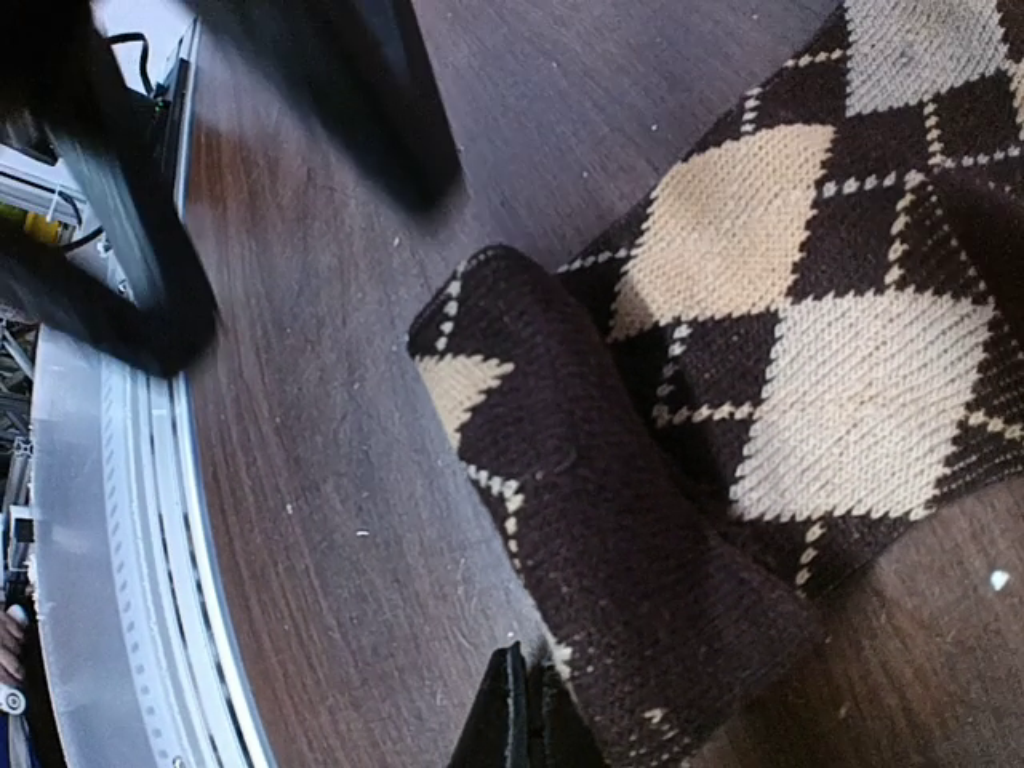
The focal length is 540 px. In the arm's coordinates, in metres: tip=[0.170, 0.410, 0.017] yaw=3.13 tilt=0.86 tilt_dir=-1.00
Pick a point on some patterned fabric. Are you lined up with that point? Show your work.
Patterned fabric: at (698, 420)
Spot straight below the gripper: (539, 666)
Error right in the picture ~ 0.034 m
Error up in the picture ~ 0.043 m
Picture right, in the arm's axes = (cos(yaw), sin(yaw)) = (cos(3.13), sin(3.13)) = (-1.000, 0.012)
Picture up, in the arm's axes = (-sin(yaw), cos(yaw)) = (-0.012, -1.000)
Move = error right * picture right + error up * picture up = 0.034 * (-1.000, 0.012) + 0.043 * (-0.012, -1.000) = (-0.035, -0.043) m
New position = tip + move = (0.170, 0.410) + (-0.035, -0.043) = (0.135, 0.367) m
Distance to move = sqrt((-0.035)**2 + (-0.043)**2) = 0.055 m
Lined up (within 0.02 m)? 0.055 >= 0.02, so no
